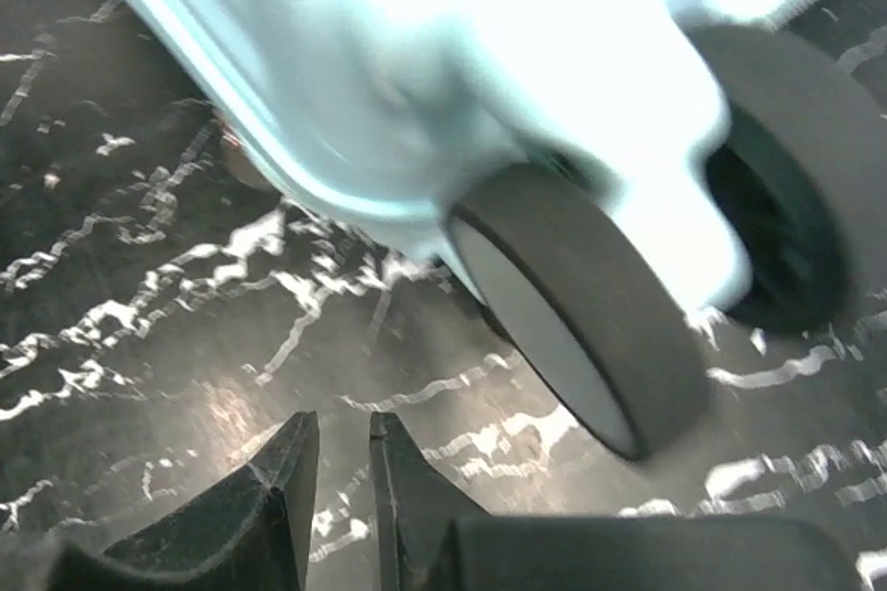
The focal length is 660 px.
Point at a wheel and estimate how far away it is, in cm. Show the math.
Position in the image: (584, 311)
Edges: (481, 184), (685, 430)
Size in the image = √((685 - 481)² + (430 - 184)²) = 320 px
Real size ≈ 4.8 cm
Depth = focal length · real size / size in the image = 660 · 4.8 / 320 = 9.9 cm
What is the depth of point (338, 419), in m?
0.30
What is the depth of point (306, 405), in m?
0.30
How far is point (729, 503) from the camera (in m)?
0.29
